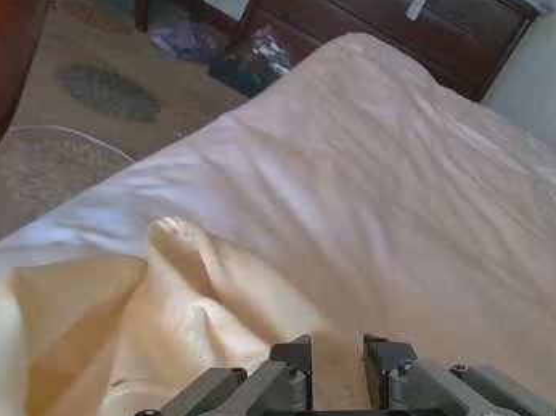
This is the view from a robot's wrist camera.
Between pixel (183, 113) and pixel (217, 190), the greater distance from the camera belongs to pixel (183, 113).
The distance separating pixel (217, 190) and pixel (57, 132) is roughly 4.6 feet.
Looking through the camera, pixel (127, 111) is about 6.9 feet away.
